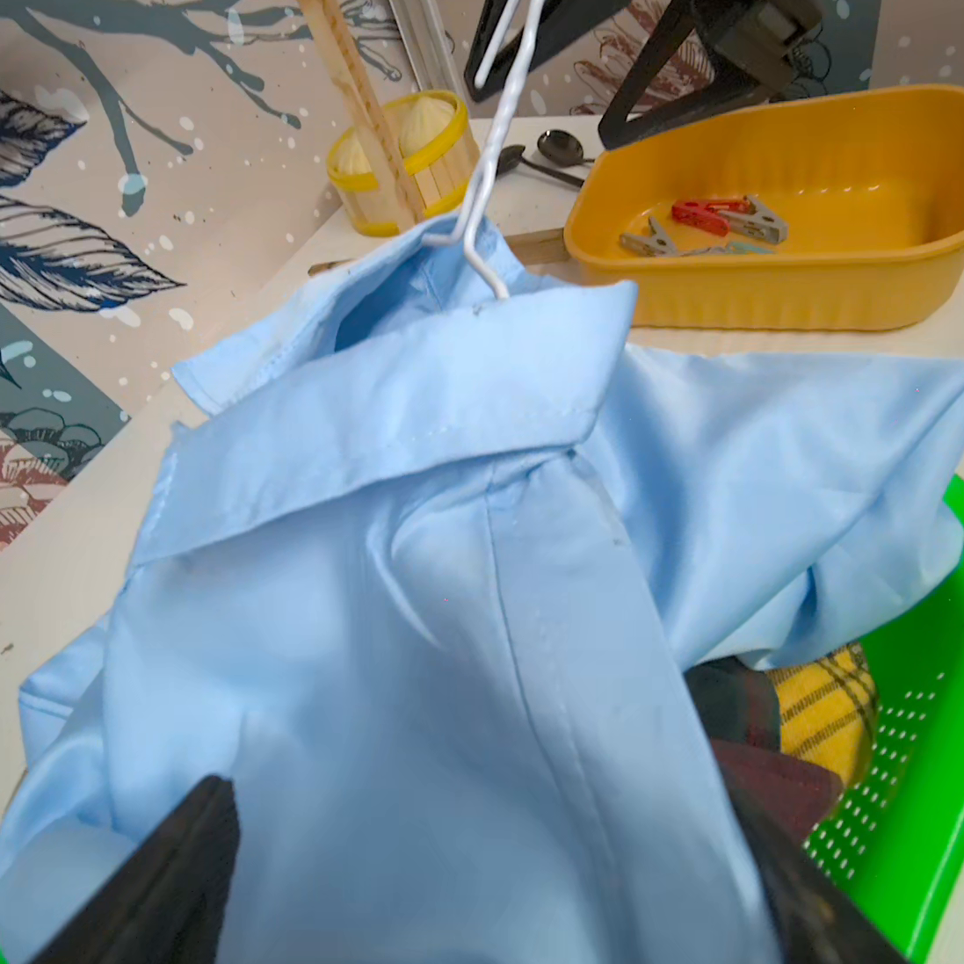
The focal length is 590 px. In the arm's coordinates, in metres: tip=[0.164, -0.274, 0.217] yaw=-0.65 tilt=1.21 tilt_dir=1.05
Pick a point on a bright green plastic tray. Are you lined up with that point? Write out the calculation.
Bright green plastic tray: at (956, 657)
Going straight down, the gripper lands at: (620, 932)
Error right in the image ≈ 0.124 m
Error up in the image ≈ 0.053 m
Image right, in the arm's axes = (cos(yaw), sin(yaw)) = (cos(-0.65), sin(-0.65)) = (0.796, -0.605)
Image up, in the arm's axes = (-sin(yaw), cos(yaw)) = (0.605, 0.796)
Move = error right × image right + error up × image up = 0.124 × (0.796, -0.605) + 0.053 × (0.605, 0.796) = (0.131, -0.033) m
Goal = tip + move = (0.164, -0.274) + (0.131, -0.033) = (0.295, -0.307) m
Length of the move = √(0.131² + (-0.033)²) = 0.135 m
Lined up (within 0.02 m)? 0.135 ≥ 0.02, so no
